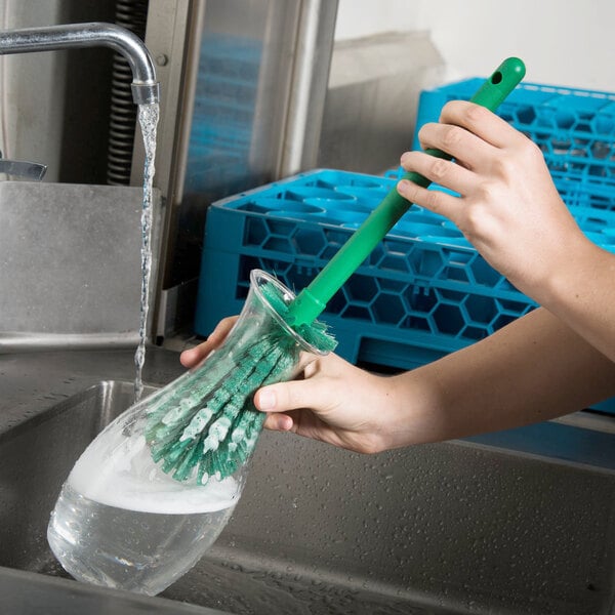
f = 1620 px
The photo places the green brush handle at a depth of 1157 mm.
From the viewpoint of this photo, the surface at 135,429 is 1162 mm away.
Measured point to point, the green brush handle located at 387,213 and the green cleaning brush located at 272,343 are 124 mm apart.
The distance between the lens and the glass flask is 1148 mm.
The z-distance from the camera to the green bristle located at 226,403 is 1147 mm.
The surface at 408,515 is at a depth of 1517 mm.
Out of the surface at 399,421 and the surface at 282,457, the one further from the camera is the surface at 282,457.
